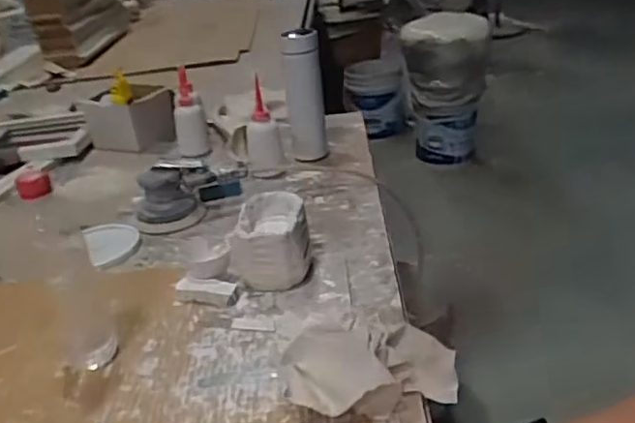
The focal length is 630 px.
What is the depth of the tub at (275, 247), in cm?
78.1
